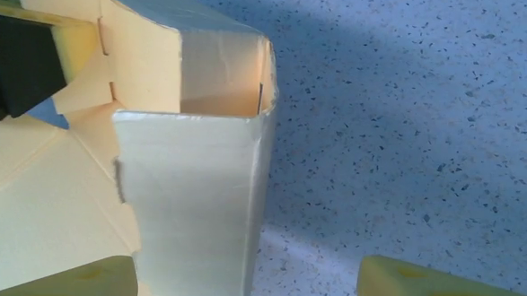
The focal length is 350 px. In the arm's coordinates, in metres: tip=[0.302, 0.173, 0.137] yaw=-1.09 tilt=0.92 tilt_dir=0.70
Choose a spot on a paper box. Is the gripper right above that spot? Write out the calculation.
Paper box: pixel (22, 190)
Where the gripper would land: (306, 288)
Error right in the picture: about -0.164 m
Error up in the picture: about 0.058 m
Picture right, in the arm's axes = (cos(yaw), sin(yaw)) = (cos(-1.09), sin(-1.09)) = (0.462, -0.887)
Picture up, in the arm's axes = (-sin(yaw), cos(yaw)) = (0.887, 0.462)
Move = error right * picture right + error up * picture up = -0.164 * (0.462, -0.887) + 0.058 * (0.887, 0.462) = (-0.024, 0.172) m
Goal = tip + move = (0.302, 0.173) + (-0.024, 0.172) = (0.278, 0.345) m
Length of the move = sqrt((-0.024)^2 + 0.172^2) = 0.174 m
Lined up (within 0.02 m)? 0.174 >= 0.02, so no
